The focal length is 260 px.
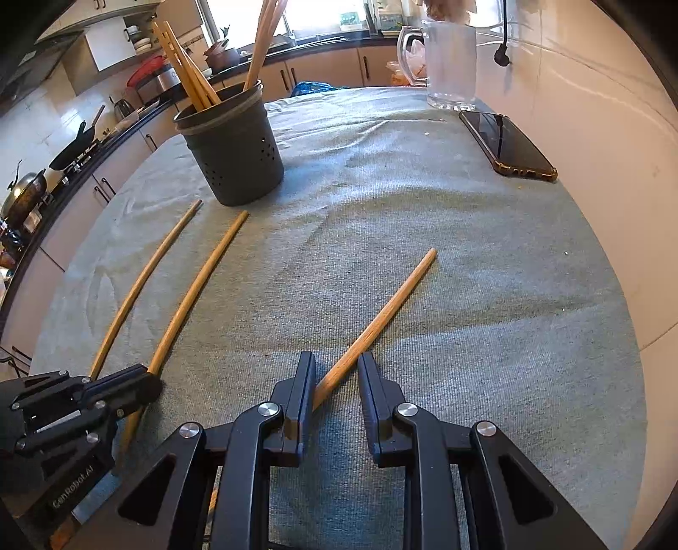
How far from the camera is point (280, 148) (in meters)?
0.273

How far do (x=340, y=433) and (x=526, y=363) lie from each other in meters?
0.105

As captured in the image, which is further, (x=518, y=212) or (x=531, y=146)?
(x=531, y=146)

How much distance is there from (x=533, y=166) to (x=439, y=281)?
0.630 ft

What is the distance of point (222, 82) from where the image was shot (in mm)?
979

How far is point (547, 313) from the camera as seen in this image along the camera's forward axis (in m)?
0.120

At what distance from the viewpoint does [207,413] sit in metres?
0.125

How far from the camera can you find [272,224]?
0.198m

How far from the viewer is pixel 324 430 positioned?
0.113 m

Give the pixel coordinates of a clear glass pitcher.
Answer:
(451, 63)

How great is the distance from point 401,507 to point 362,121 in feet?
1.232

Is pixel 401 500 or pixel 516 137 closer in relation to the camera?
pixel 401 500

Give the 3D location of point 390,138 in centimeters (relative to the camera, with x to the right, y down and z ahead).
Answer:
(6.3, -17.0, 24.8)

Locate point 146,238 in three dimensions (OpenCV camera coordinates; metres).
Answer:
(-0.211, -0.061, 0.232)

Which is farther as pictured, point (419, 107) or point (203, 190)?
point (419, 107)

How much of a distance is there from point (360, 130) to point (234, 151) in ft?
0.541

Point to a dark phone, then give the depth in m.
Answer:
[506, 144], 0.211 m

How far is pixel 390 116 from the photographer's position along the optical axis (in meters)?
0.282

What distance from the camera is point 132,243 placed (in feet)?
0.775
